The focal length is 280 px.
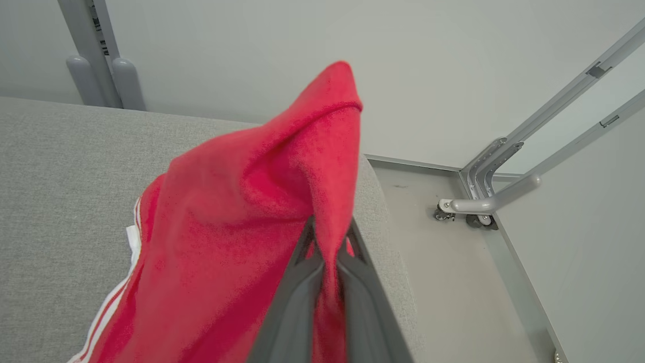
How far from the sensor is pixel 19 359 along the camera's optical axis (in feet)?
0.583

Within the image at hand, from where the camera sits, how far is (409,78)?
0.632 meters

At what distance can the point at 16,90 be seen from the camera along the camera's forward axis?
54.7 centimetres

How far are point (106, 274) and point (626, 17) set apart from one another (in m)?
0.935

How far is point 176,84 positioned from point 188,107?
61 mm

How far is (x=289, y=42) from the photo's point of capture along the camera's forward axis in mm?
550

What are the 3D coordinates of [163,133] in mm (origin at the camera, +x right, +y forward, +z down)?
(-189, 337, -57)

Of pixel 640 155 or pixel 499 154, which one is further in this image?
pixel 499 154

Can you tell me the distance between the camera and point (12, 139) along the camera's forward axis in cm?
27.3

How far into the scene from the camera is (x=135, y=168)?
293 millimetres

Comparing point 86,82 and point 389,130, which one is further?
point 389,130

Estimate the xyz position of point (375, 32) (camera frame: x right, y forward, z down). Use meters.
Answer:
(0.101, 0.545, -0.281)

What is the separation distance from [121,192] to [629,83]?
103.9 centimetres

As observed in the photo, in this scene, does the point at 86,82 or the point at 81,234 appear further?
the point at 86,82

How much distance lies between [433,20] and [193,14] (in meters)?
0.431

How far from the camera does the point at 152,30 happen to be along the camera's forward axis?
51.4 cm

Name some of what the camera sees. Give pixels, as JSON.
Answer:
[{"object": "garment", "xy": [245, 242]}]

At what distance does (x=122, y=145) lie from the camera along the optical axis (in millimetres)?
308
